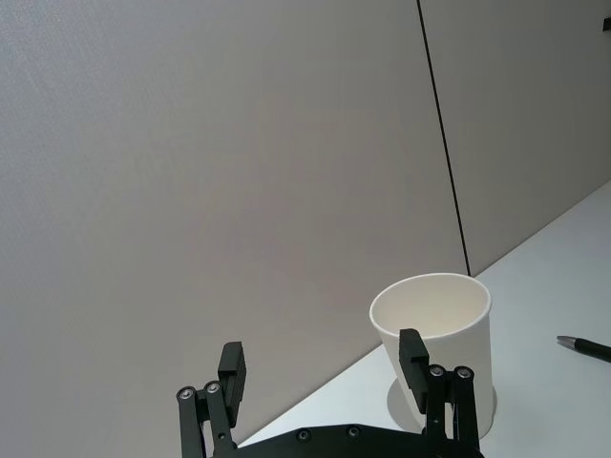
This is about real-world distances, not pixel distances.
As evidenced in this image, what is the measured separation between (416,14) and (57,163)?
37.1cm

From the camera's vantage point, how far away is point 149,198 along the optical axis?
0.285 metres

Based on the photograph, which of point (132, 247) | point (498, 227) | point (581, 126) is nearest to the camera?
point (132, 247)

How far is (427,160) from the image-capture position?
0.431 m

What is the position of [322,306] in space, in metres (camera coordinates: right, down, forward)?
(0.015, 0.084, 0.377)

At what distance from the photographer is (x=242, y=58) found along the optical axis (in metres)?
0.311

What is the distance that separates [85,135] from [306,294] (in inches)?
8.99

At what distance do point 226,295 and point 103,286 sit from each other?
0.096 metres

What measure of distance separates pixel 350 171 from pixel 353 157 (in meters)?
0.014

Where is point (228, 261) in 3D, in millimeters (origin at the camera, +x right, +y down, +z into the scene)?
(-67, 33, 323)

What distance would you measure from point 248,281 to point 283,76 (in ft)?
0.601

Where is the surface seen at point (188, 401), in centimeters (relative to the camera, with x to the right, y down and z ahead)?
(-4.6, 6.9, 14.4)

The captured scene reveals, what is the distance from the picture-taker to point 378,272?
41.0cm

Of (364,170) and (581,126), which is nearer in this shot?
(364,170)

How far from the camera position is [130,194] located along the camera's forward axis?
278 mm

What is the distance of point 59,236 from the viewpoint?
25.7 cm

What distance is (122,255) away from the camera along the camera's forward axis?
279 mm

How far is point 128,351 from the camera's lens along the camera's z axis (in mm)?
287

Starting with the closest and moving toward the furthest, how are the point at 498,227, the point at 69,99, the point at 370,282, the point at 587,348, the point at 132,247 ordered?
1. the point at 69,99
2. the point at 132,247
3. the point at 587,348
4. the point at 370,282
5. the point at 498,227

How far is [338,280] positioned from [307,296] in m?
0.038

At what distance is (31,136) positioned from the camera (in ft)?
0.799

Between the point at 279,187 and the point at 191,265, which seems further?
the point at 279,187
